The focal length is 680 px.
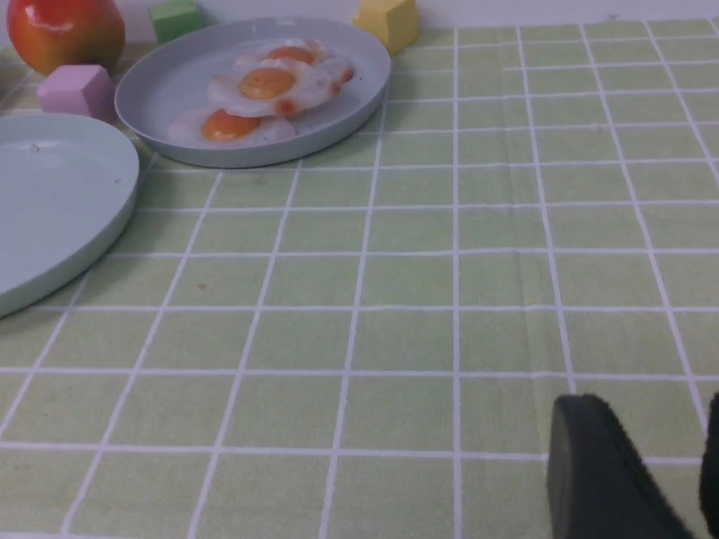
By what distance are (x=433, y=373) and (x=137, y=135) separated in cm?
25.7

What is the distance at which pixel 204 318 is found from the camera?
1.092 feet

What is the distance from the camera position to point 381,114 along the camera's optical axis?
18.10 inches

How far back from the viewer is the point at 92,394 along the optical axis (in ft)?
0.997

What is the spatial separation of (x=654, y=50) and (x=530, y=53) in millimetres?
88

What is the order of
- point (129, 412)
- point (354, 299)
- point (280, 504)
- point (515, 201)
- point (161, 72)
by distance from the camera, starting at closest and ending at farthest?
point (280, 504) < point (129, 412) < point (354, 299) < point (515, 201) < point (161, 72)

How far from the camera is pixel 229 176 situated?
422mm

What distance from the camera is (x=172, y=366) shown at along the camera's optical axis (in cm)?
31.1

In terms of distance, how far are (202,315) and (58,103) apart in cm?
21.6

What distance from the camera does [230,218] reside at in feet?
1.279

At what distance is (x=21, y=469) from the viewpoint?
0.915 feet

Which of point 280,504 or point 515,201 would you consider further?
point 515,201

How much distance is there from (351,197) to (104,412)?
0.583 feet

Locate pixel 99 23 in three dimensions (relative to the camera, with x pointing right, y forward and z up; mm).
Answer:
(-186, 498, 176)

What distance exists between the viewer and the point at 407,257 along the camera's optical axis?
35.1 centimetres

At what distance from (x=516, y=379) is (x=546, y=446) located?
34 mm

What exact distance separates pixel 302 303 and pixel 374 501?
0.370 ft

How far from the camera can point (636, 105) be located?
0.437 meters

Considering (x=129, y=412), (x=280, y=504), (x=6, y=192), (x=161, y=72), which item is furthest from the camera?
(x=161, y=72)

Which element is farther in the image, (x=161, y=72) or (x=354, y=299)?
(x=161, y=72)

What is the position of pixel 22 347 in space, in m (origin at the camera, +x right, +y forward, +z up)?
(-0.160, 0.330, -0.037)

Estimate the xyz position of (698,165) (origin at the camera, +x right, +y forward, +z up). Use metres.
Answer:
(0.193, 0.384, 0.059)
